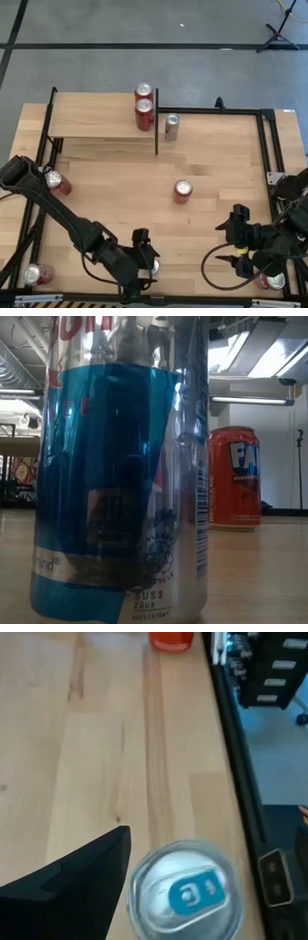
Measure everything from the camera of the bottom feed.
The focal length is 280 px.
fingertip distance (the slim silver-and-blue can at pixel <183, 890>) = 1.2 in
